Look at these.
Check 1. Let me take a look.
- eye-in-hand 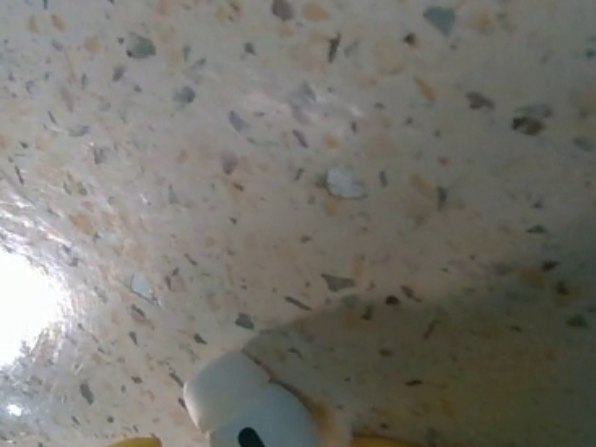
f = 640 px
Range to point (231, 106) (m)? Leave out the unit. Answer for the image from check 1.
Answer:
0.075
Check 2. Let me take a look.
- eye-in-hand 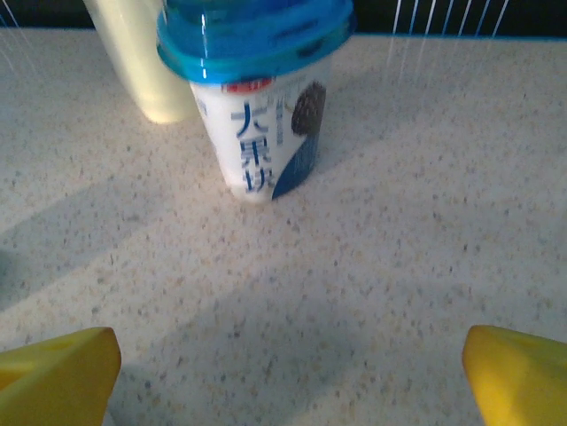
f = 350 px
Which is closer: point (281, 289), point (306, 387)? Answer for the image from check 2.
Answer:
point (306, 387)
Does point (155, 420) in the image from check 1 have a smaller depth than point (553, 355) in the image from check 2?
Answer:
No
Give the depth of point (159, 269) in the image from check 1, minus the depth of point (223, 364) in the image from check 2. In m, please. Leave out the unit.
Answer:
-0.062
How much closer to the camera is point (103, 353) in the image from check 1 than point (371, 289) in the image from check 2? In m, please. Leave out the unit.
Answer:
0.066
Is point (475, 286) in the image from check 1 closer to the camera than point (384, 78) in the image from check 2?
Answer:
Yes
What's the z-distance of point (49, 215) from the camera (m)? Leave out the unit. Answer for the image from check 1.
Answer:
0.100
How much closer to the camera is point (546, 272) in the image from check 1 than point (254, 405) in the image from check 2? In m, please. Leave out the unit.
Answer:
0.078
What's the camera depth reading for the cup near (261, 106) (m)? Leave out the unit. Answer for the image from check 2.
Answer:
0.158
